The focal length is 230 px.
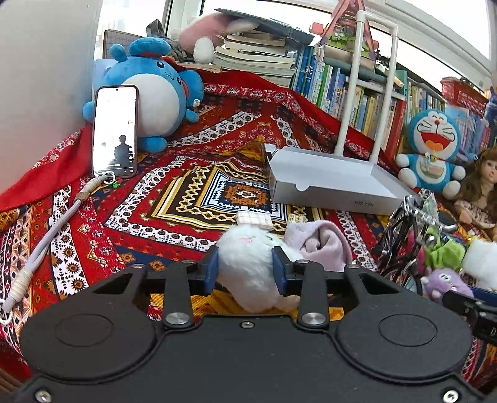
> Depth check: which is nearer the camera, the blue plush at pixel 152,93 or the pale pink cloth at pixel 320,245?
the pale pink cloth
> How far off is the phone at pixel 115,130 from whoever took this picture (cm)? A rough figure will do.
33cm
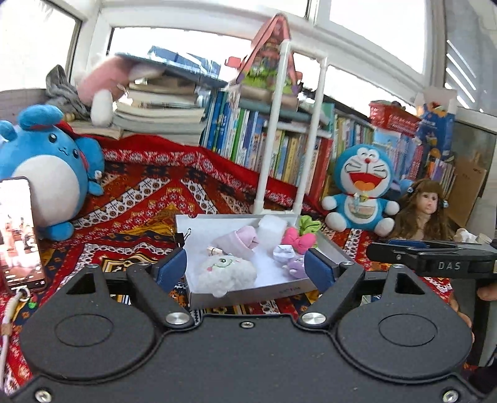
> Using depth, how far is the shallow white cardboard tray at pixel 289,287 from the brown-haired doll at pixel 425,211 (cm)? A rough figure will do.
46cm
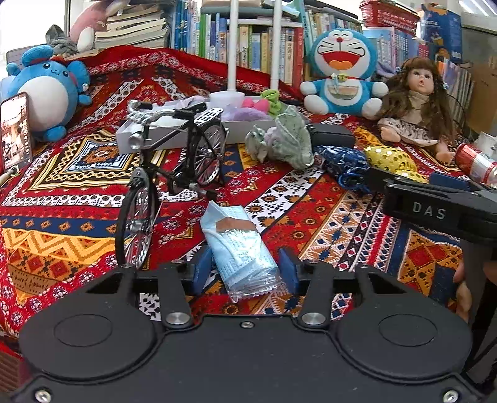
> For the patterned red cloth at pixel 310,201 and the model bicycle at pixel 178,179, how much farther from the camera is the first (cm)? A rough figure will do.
4cm
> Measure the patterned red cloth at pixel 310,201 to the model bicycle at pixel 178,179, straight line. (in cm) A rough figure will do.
13cm
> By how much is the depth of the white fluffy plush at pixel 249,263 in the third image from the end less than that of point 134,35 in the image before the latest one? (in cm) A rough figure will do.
42cm
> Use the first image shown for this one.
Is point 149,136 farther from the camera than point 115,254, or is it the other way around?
point 149,136
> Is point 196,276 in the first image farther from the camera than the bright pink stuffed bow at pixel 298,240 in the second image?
no
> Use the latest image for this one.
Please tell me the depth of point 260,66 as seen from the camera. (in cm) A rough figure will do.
58cm
